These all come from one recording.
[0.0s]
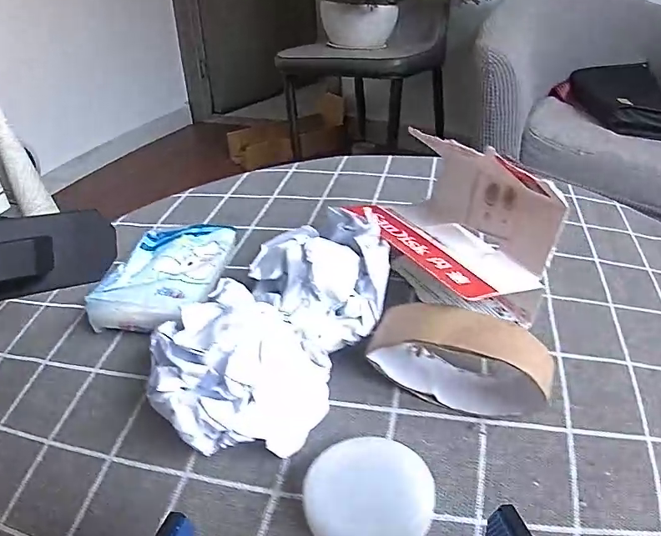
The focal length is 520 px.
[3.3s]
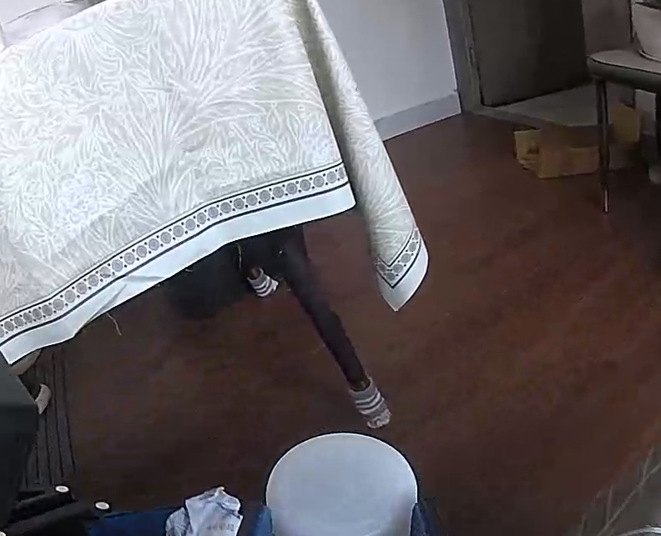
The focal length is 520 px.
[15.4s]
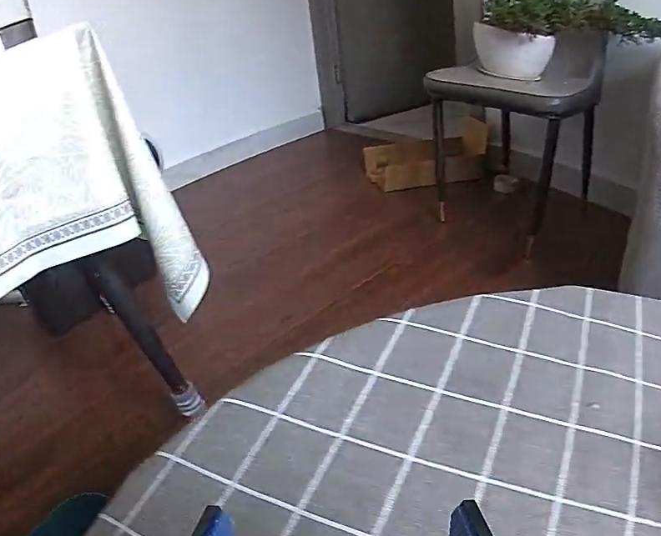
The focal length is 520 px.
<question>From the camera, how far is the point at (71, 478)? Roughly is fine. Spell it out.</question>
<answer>Thirty-three inches</answer>
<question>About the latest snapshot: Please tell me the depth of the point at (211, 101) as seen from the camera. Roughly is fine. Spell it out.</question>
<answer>Seventy-nine inches</answer>
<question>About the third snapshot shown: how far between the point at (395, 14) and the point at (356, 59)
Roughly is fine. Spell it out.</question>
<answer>Thirteen inches</answer>
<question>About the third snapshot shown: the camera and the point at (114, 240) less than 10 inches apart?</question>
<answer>No</answer>
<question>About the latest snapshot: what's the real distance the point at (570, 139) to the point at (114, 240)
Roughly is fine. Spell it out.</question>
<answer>Fifty-six inches</answer>
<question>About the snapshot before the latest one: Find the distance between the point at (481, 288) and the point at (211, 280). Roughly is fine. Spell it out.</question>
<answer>Twenty-five inches</answer>
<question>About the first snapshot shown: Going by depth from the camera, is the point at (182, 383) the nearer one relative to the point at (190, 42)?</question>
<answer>Yes</answer>
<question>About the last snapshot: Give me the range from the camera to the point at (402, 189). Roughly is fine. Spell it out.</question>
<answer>Sixty-eight inches</answer>
